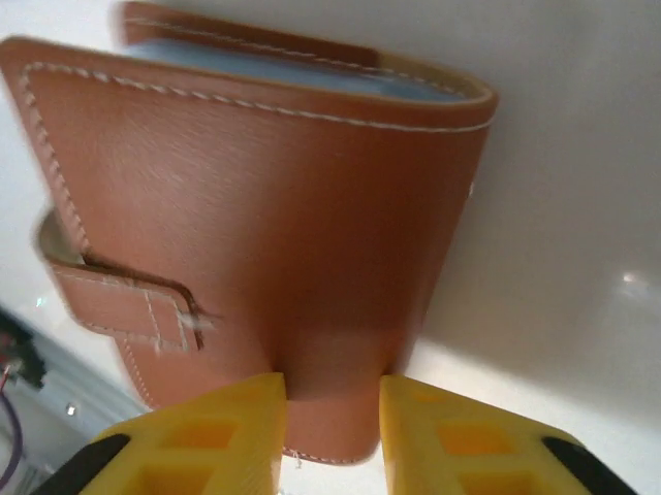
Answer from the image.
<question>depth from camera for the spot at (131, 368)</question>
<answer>10.2 cm.</answer>
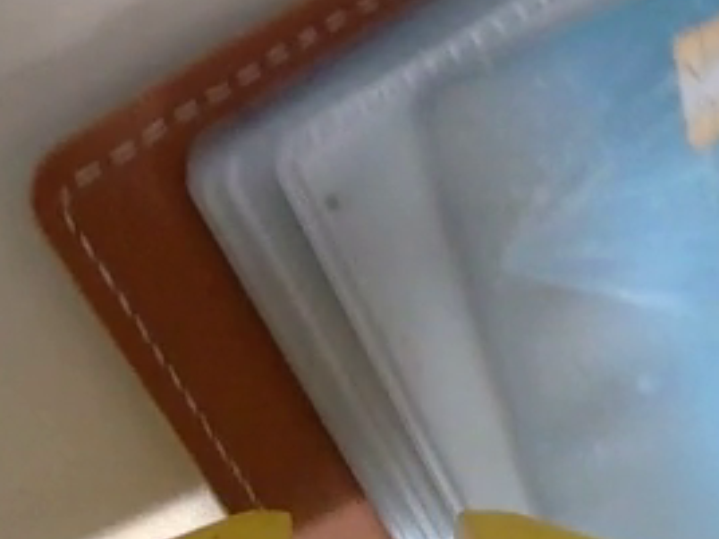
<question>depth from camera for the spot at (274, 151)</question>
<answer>8.5 cm.</answer>
